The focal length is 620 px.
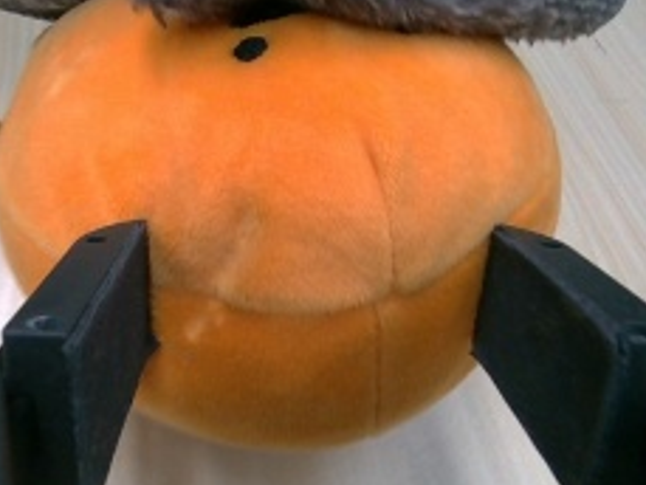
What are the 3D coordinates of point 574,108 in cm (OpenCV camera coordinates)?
(11.8, -6.4, 30.3)

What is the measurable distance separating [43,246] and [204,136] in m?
0.032

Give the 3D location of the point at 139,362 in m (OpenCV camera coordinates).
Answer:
(-0.027, 0.017, 0.087)

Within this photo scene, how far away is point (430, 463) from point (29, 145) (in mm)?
136

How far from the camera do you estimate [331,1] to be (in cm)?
9.2

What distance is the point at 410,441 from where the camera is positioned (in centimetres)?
17.9

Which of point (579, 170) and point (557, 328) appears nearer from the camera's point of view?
point (557, 328)

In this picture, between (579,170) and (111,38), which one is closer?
(111,38)

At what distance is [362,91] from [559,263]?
0.036m

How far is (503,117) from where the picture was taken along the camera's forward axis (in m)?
0.099

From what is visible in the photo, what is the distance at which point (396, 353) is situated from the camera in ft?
0.315

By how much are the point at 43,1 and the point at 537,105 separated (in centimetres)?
10.7

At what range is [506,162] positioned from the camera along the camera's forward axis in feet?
0.322

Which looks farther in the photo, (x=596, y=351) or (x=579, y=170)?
(x=579, y=170)

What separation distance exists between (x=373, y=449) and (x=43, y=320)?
127 millimetres

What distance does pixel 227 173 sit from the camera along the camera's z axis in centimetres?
8.6

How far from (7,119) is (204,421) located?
0.068m

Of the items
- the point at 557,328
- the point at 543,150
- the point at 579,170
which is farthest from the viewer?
the point at 579,170

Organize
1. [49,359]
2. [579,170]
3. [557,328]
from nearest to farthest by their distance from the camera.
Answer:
1. [49,359]
2. [557,328]
3. [579,170]

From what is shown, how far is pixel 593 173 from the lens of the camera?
0.908ft

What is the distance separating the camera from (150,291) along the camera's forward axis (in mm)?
91

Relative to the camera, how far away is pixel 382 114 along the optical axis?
90mm

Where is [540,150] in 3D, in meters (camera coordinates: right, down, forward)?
(0.035, -0.015, 0.105)
